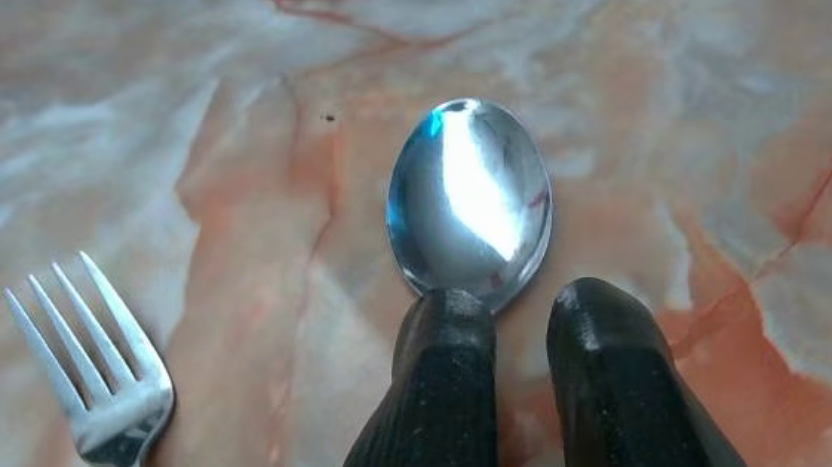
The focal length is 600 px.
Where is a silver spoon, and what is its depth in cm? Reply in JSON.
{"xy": [469, 208], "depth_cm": 14.6}
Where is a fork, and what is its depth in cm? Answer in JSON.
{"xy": [116, 408], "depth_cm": 13.7}
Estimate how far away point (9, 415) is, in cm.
14.2
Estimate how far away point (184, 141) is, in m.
0.19
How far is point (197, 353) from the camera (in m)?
0.15
